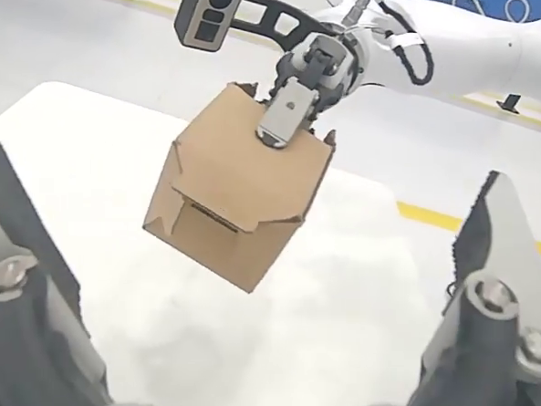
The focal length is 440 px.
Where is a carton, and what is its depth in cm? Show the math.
Pixel: (237, 205)
Opposite edges: (173, 141), (302, 222)
Size in pixels = √((302 − 173)² + (222 − 141)²) = 152 px
Real size ≈ 8.2 cm
Depth = focal length × real size / size in pixels = 440 × 8.2 / 152 = 23.7 cm
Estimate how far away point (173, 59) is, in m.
2.386
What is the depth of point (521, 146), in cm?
268.6
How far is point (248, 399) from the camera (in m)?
0.373
